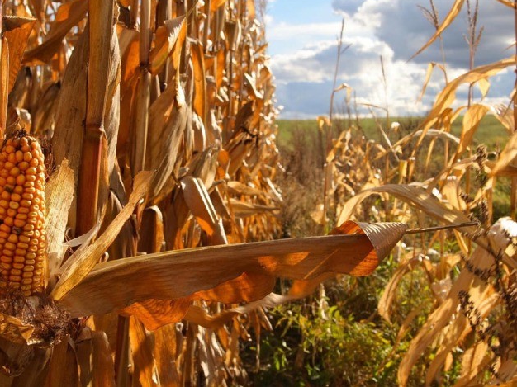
Any idea how wide the papery husk leaf at pixel [231, 266] is (cm)? A rough figure will do.

I'd put it at 6 cm.

I'd like to know the distance between the papery husk leaf at pixel [231, 266] and the corn cob at pixel [16, 220]. (in cm) A rough figure will do.

23 cm or so.

distance camera the curled dry leaf at pixel [100, 244]
(in cm) A rough figure will do.

About 86 cm.

